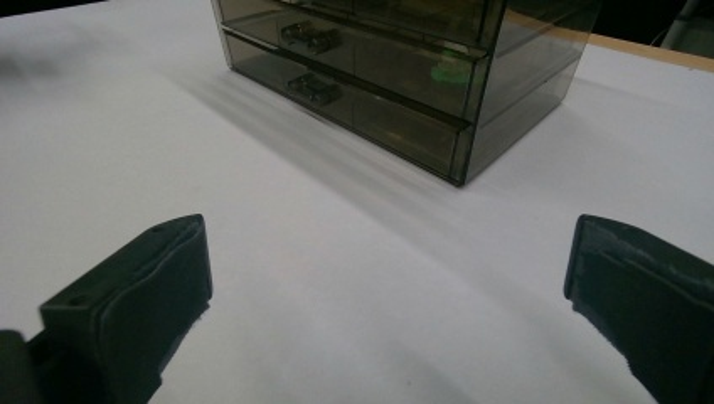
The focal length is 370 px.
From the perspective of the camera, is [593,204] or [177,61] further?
[177,61]

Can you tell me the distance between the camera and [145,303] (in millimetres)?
64

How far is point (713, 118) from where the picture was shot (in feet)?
0.79

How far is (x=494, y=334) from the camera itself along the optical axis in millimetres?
134

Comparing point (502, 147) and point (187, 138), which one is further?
point (187, 138)

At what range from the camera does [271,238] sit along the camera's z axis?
17.2cm

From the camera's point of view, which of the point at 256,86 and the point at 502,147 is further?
the point at 256,86

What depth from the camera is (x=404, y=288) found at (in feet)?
0.49

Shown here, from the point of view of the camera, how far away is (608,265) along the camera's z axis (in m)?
0.07

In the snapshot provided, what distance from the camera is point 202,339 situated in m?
0.14

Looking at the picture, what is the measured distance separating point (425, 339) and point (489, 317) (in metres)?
0.03

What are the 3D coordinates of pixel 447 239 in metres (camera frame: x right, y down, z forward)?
(0.042, 0.018, 0.168)

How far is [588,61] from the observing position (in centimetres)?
31.6

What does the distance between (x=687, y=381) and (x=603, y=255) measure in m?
0.02

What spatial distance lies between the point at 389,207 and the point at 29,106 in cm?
29.0

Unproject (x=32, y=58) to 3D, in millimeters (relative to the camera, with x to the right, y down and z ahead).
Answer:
(-309, -137, 348)

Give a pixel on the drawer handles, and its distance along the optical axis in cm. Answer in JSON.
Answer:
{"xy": [314, 88], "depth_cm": 23.9}

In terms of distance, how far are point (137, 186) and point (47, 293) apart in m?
0.07
